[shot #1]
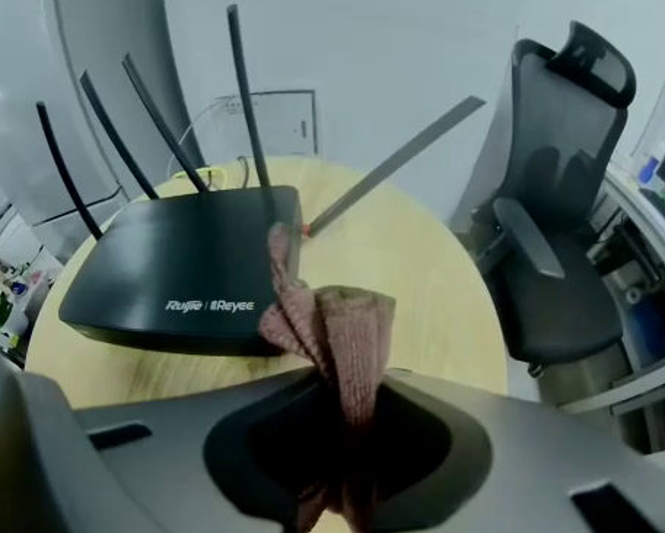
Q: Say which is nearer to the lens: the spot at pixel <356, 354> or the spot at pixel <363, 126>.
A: The spot at pixel <356, 354>
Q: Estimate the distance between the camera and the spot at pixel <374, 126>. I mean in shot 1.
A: 530 mm
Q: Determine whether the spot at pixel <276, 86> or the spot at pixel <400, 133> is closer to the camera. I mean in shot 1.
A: The spot at pixel <276, 86>
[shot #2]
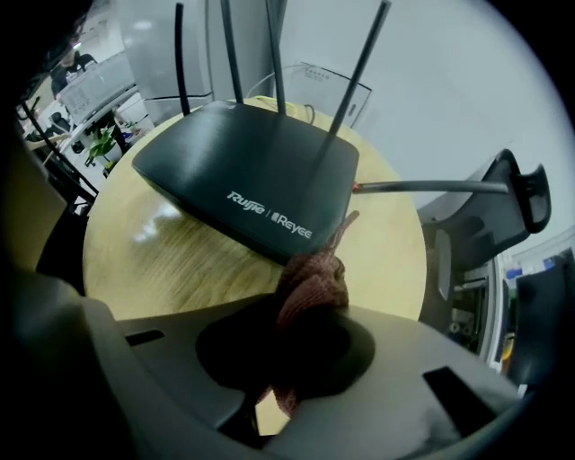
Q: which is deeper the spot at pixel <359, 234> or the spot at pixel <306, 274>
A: The spot at pixel <359, 234>
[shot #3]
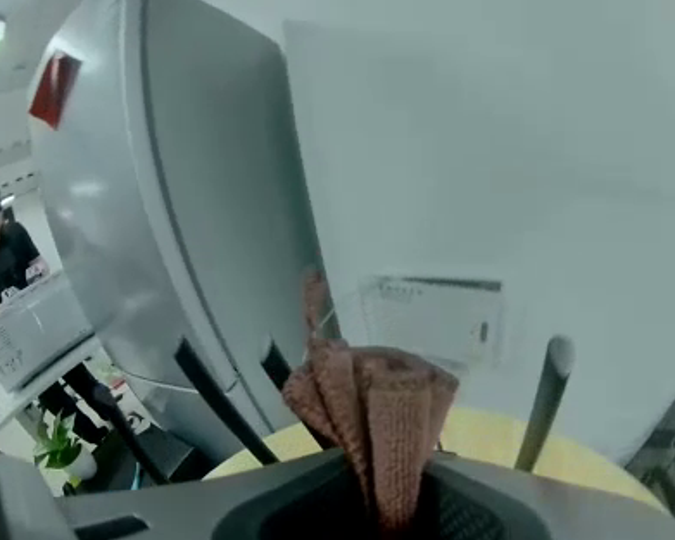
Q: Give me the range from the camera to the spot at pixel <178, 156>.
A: 428 mm
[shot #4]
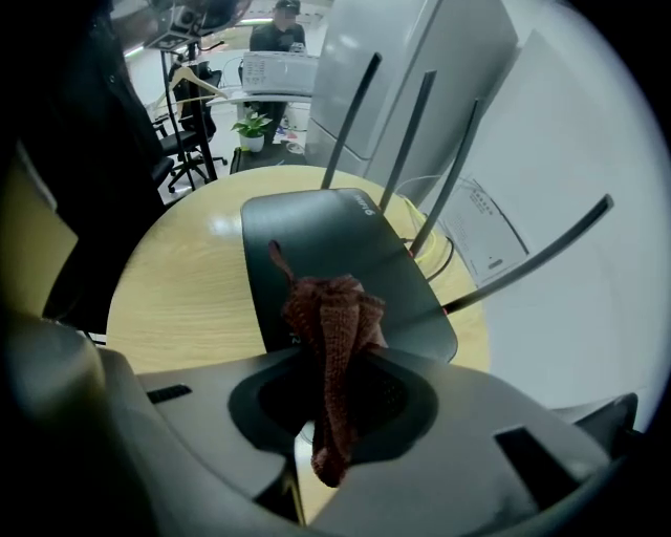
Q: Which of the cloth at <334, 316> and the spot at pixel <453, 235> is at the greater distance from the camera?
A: The spot at pixel <453, 235>
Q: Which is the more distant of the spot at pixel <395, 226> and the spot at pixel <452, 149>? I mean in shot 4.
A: The spot at pixel <452, 149>
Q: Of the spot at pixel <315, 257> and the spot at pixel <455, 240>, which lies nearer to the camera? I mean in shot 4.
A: The spot at pixel <315, 257>
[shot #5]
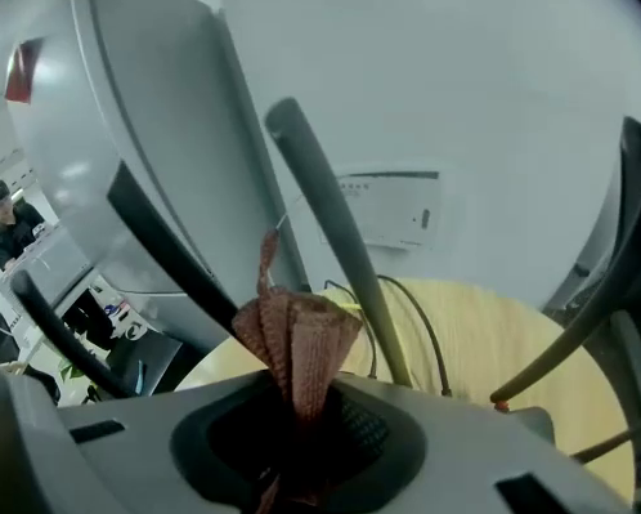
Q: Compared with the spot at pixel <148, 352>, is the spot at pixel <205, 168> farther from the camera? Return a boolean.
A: False
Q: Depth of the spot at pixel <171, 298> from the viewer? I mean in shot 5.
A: 412 mm
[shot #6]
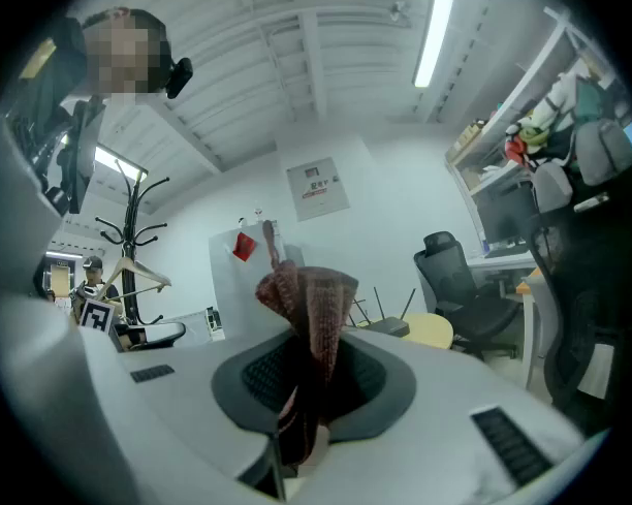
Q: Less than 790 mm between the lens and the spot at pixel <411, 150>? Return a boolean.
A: False
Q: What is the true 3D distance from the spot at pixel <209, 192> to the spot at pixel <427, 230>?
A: 2688 mm
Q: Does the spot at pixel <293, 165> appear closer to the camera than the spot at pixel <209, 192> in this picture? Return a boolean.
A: True
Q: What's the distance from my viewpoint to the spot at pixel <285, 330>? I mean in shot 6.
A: 90 mm
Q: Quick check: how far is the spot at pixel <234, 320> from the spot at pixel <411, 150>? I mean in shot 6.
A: 2506 mm
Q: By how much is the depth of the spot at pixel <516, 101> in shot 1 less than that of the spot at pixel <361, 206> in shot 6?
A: 930 mm
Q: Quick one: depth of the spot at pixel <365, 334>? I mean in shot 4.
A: 90 mm
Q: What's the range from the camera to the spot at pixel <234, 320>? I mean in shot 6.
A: 893 mm
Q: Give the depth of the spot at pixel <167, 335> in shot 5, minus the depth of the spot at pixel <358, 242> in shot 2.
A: 392 mm
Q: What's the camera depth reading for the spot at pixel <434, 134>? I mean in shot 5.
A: 333 mm
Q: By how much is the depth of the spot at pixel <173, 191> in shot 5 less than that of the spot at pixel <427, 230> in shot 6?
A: 1082 mm
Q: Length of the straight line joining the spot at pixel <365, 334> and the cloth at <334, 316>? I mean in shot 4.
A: 23 mm
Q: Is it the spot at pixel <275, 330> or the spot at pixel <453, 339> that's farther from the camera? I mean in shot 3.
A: The spot at pixel <275, 330>
